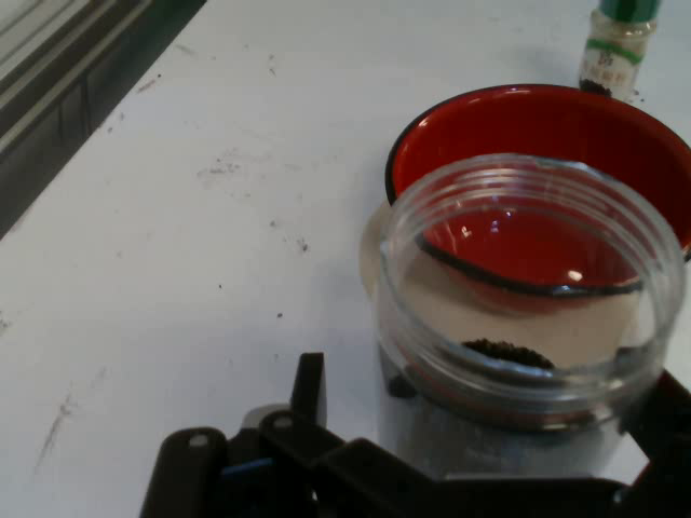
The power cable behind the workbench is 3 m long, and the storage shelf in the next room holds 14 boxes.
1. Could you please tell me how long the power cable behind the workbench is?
The power cable behind the workbench is 3 m long.
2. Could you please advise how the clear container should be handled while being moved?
Keep it level and hold it gently but firmly around its sides so that nothing inside spills.
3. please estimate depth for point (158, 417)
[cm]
I'd say 32.0 centimetres.
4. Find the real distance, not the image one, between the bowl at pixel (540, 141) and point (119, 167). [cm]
approx 27.8 centimetres
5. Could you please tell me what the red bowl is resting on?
The red bowl is resting on a white tabletop.
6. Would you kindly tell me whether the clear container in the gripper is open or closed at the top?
Open, with no lid on
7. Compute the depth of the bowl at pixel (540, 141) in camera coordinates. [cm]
It's roughly 38.7 centimetres from the lens.
